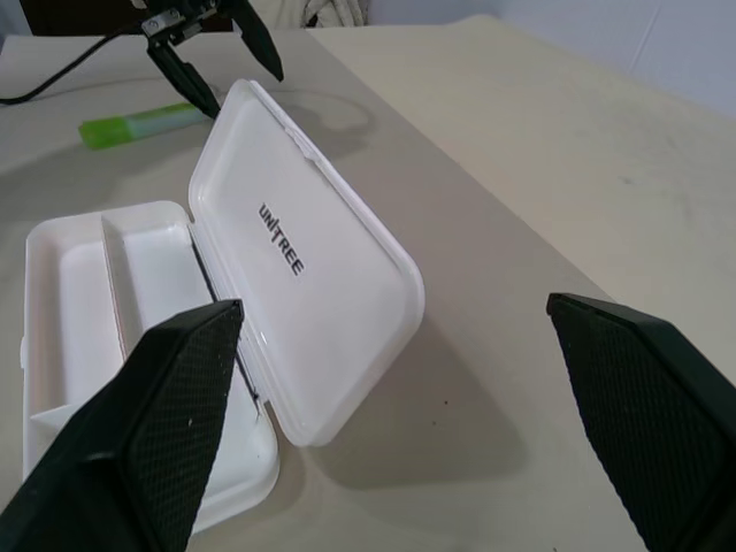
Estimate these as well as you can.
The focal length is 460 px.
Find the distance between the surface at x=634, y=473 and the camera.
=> 7.1 cm
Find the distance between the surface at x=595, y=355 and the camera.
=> 8.3 cm
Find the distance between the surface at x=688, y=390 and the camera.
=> 6.2 cm
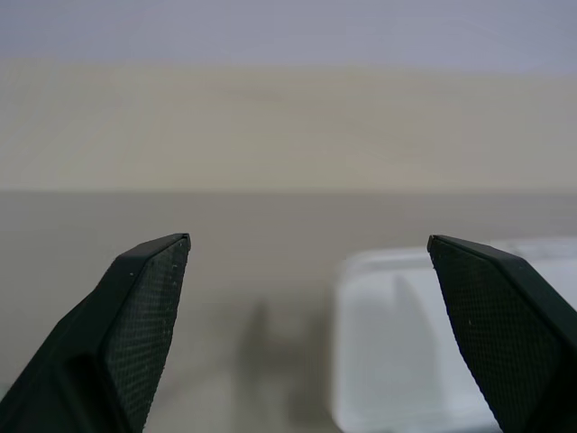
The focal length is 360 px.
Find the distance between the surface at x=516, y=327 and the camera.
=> 6.6 cm
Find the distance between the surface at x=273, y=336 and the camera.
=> 18.2 cm
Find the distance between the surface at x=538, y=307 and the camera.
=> 6.2 cm
